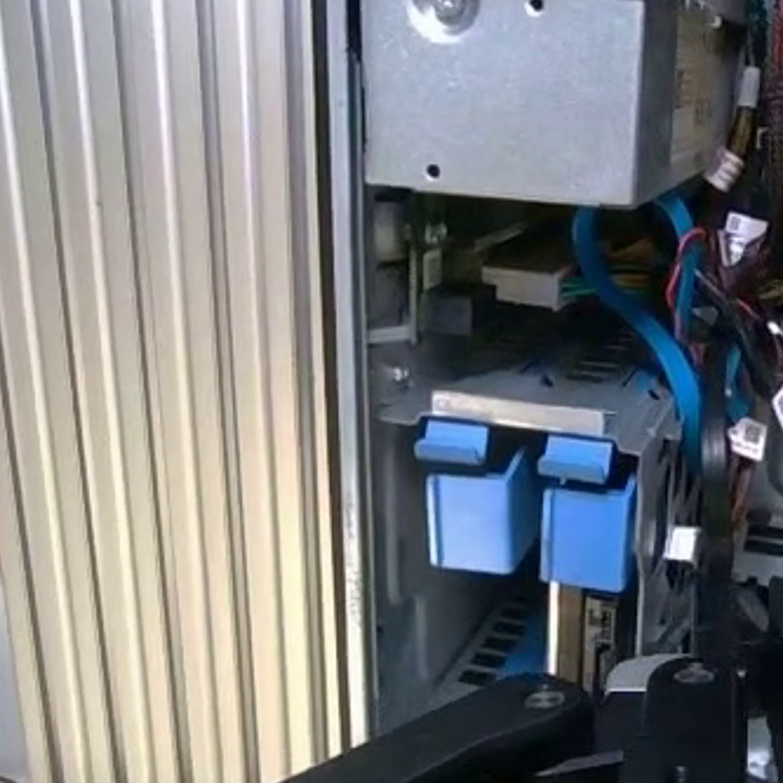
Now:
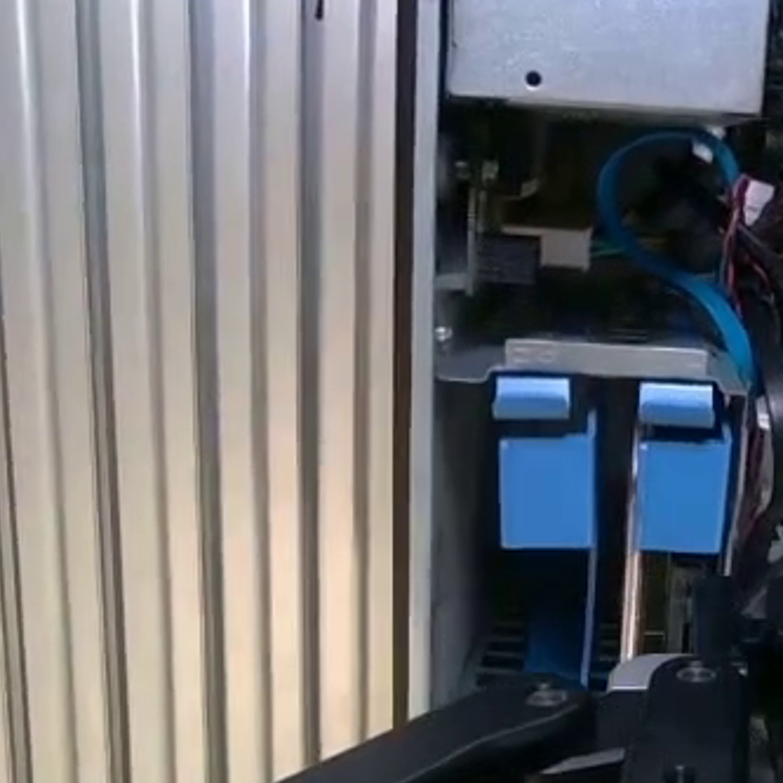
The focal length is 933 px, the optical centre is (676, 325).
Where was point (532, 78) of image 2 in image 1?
[432, 171]
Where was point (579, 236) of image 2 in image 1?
[549, 279]
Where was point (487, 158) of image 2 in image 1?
[432, 223]
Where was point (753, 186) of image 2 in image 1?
[744, 224]
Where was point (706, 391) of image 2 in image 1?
[604, 448]
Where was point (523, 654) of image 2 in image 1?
[519, 640]
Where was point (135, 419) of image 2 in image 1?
[245, 393]
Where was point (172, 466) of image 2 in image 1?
[274, 435]
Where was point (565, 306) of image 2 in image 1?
[523, 347]
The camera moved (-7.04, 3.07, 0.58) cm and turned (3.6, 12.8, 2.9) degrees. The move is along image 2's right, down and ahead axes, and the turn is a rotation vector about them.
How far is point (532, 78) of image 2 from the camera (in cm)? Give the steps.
In image 1: (432, 171)
Lens distortion: small
Without the rotation = (432, 171) rotated by (-3.6, -12.8, -2.9) degrees = (188, 239)
Shift in x = 188 − 532 = -344 px
Pixels from centre = 188 − 676 = -488 px
Depth = (focal length × move right − pixels from centre × move ahead) / shift = (933 × (-7.04) − (-488) × 0.58) / (-344) = (-6568.32 − (-283.04)) / (-344) = -6285.28 / (-344) = 18.3 cm
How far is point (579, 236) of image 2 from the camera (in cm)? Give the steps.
In image 1: (549, 279)
Lens distortion: small
Without the rotation = (549, 279) rotated by (-3.6, -12.8, -2.9) degrees = (326, 349)
Shift in x = 326 − 579 = -253 px
Pixels from centre = 326 − 676 = -350 px
Depth = (focal length × move right − pixels from centre × move ahead) / shift = (933 × (-7.04) − (-350) × 0.58) / (-253) = (-6568.32 − (-203)) / (-253) = -6365.32 / (-253) = 25.2 cm
